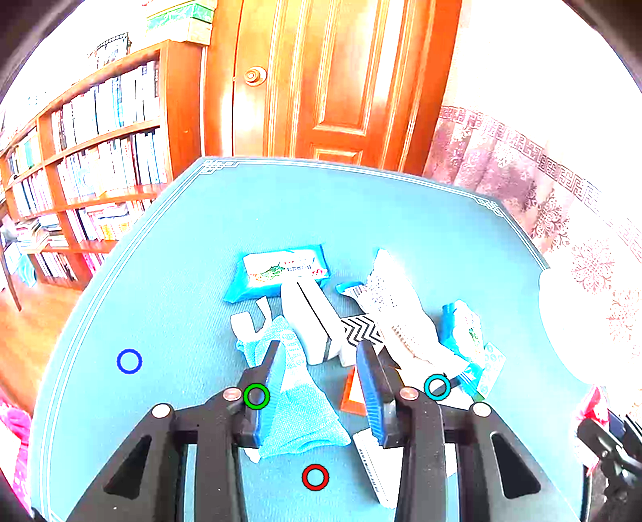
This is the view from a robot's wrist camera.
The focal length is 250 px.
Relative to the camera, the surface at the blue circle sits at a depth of 0.16 metres.
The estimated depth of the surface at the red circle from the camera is 0.13 metres.
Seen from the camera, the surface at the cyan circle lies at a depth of 0.18 metres.
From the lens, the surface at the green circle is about 0.08 metres away.
